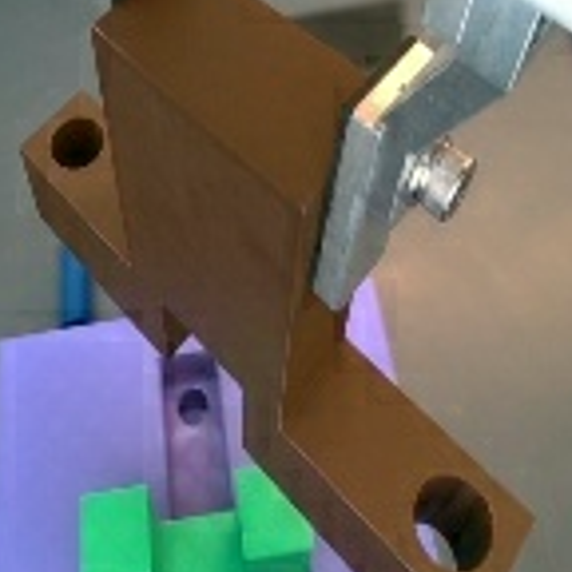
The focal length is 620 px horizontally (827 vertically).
how much farther is the point at x=486, y=244 compared to the point at x=212, y=550 -> 161 mm.
Say the depth of the point at x=188, y=33. -> 145 mm.
Depth to the point at x=216, y=534, please. -> 310 mm.
